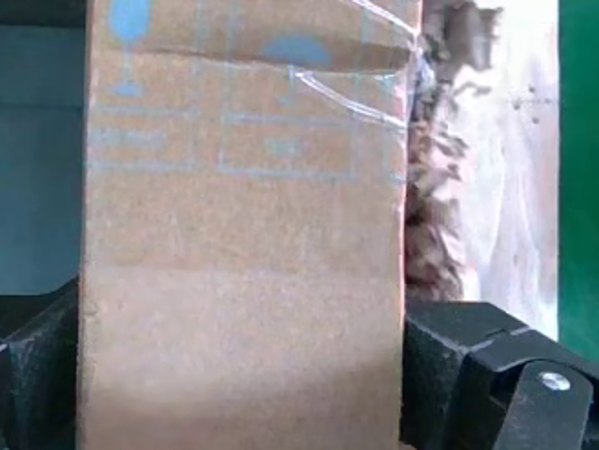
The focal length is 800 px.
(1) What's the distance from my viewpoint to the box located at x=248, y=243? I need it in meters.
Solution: 0.125 m
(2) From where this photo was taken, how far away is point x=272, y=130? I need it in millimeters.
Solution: 125 mm
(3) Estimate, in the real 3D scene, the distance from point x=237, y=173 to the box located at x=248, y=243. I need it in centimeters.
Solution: 1.1 cm
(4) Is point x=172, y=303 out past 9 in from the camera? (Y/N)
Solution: N
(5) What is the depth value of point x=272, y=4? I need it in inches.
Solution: 4.9 in
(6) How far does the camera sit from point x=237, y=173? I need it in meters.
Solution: 0.124 m
